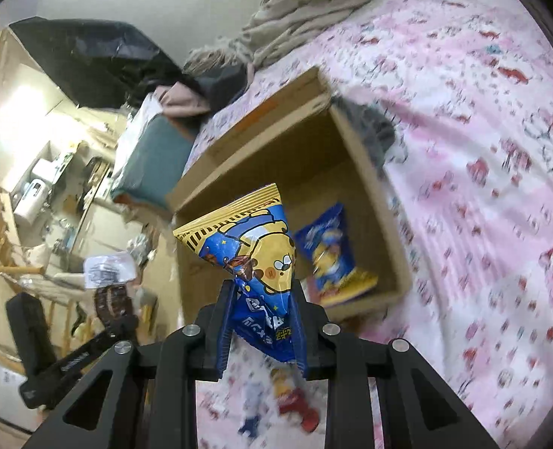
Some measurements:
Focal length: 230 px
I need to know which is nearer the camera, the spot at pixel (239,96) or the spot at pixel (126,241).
The spot at pixel (239,96).
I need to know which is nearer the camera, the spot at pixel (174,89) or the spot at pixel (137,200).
The spot at pixel (137,200).
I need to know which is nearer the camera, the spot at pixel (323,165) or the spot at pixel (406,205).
The spot at pixel (406,205).
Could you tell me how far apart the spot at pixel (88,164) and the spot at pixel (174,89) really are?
2.509 m.
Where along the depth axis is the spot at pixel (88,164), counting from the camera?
2.272 m.
